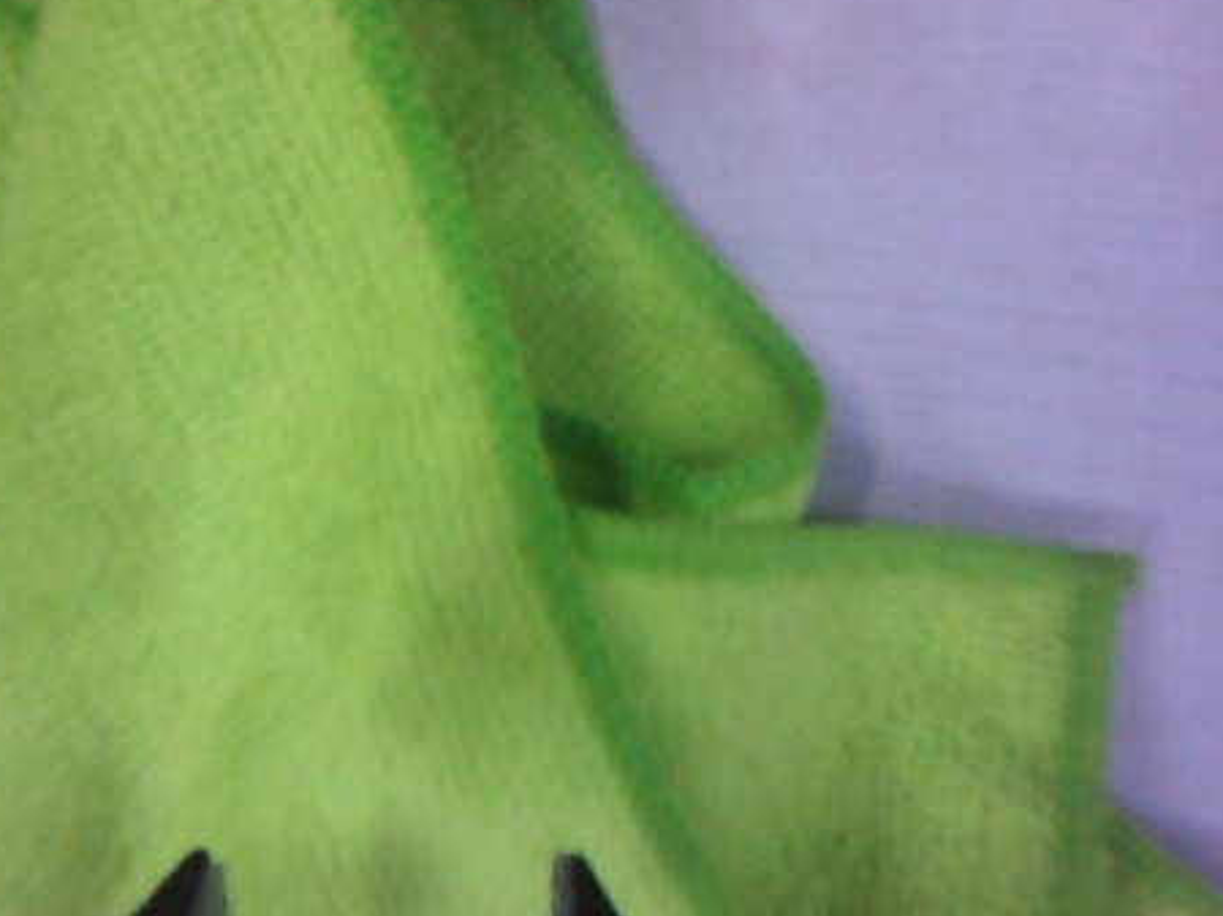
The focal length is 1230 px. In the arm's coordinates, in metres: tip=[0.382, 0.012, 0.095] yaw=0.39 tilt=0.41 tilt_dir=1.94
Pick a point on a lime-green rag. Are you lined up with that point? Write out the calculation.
Lime-green rag: at (294, 536)
Spot straight below the gripper: (419, 684)
Error right in the picture ≈ -0.014 m
Error up in the picture ≈ 0.016 m
Picture right, in the arm's axes = (cos(yaw), sin(yaw)) = (cos(0.39), sin(0.39)) = (0.925, 0.380)
Picture up, in the arm's axes = (-sin(yaw), cos(yaw)) = (-0.380, 0.925)
Move = error right × picture right + error up × picture up = -0.014 × (0.925, 0.380) + 0.016 × (-0.380, 0.925) = (-0.019, 0.009) m
Target = tip + move = (0.382, 0.012) + (-0.019, 0.009) = (0.363, 0.021) m
Distance to move = √((-0.019)² + 0.009²) = 0.021 m
Lined up (within 0.02 m)? 0.021 ≥ 0.02, so no
